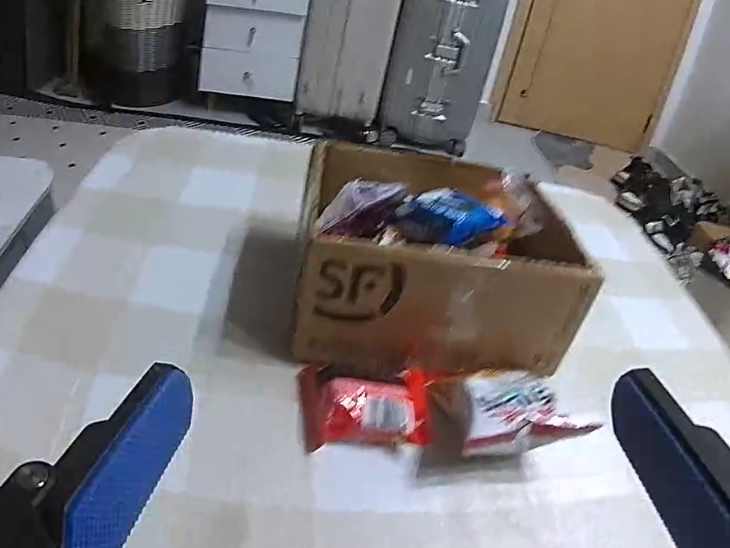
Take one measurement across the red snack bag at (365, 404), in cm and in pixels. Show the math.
Actual span ≈ 8.7 cm
Endpoints: (302, 408), (425, 402)
Span in the image = √((425 − 302)² + (408 − 402)²) = 123 px
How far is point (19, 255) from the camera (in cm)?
49.5
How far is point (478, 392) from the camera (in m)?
0.33
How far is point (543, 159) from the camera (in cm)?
213.5
